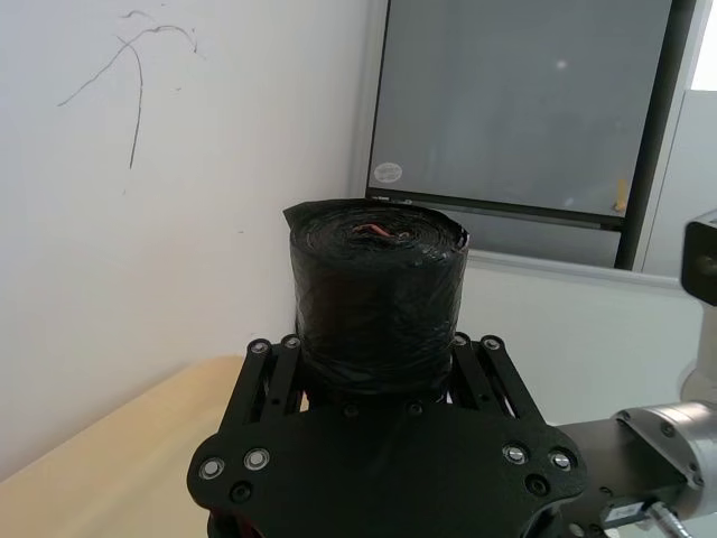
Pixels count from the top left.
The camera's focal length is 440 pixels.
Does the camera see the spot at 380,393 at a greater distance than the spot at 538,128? nope
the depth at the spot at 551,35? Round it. About 43 inches from the camera.
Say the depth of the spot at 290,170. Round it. About 32 inches from the camera.
